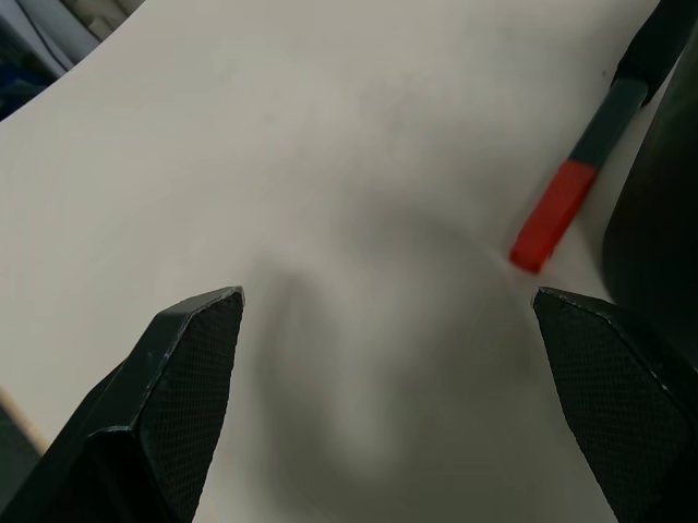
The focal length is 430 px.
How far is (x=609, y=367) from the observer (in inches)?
2.82

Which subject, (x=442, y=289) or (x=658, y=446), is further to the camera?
(x=442, y=289)

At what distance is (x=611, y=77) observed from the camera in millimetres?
144

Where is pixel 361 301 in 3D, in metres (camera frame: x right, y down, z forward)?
(0.003, 0.011, 0.129)

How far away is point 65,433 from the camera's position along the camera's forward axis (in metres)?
0.055

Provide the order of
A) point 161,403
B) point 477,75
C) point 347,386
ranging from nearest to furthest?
point 161,403, point 347,386, point 477,75

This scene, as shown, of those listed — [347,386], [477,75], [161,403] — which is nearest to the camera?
[161,403]

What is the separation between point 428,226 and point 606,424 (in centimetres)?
7.7

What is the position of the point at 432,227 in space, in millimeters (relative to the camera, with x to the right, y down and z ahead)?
(26, -11, 136)

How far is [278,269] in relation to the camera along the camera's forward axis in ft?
0.457

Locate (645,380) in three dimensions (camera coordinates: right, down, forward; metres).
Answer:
(0.044, 0.018, 0.063)

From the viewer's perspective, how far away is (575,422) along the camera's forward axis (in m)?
0.084

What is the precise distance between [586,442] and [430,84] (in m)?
0.132

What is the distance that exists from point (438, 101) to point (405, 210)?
0.049 metres

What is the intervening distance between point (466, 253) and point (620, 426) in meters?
0.067

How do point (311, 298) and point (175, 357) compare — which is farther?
point (311, 298)

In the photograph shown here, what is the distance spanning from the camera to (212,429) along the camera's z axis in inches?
3.08

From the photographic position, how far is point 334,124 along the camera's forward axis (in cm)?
16.6

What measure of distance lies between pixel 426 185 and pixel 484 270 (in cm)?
3.6

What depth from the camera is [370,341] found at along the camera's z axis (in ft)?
0.405

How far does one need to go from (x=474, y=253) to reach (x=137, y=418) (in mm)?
100

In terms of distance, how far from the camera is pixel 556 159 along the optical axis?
136mm

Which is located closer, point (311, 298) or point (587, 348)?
point (587, 348)
